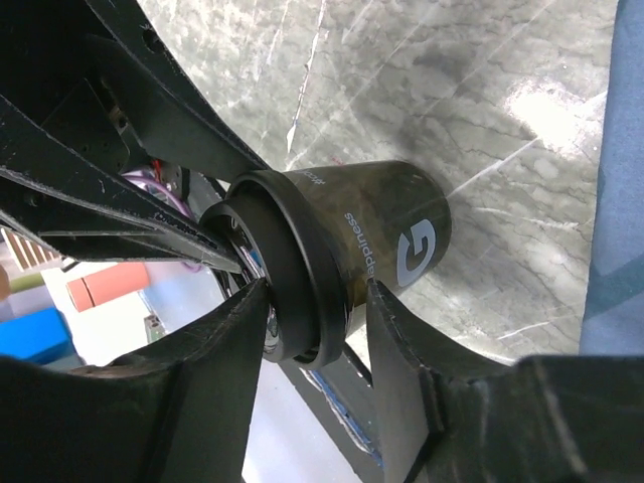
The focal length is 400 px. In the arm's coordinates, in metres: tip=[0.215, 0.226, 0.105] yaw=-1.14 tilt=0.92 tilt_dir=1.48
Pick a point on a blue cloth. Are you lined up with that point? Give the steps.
Blue cloth: pixel (614, 317)
Spot straight below the gripper: (315, 288)
Gap right in the picture ≈ 0.078 m
Gap up in the picture ≈ -0.010 m
Picture right, in the arm's axes = (cos(yaw), sin(yaw)) = (cos(-1.14), sin(-1.14)) = (0.418, -0.909)
Picture up, in the arm's axes = (-sin(yaw), cos(yaw)) = (0.909, 0.418)
Move = gap right × picture right + gap up × picture up = 0.078 × (0.418, -0.909) + (-0.010) × (0.909, 0.418) = (0.024, -0.075) m
New position = tip + move = (0.215, 0.226) + (0.024, -0.075) = (0.239, 0.151) m
Distance to move = √(0.024² + (-0.075)²) = 0.079 m
Lined up (within 0.02 m)? 0.079 ≥ 0.02, so no
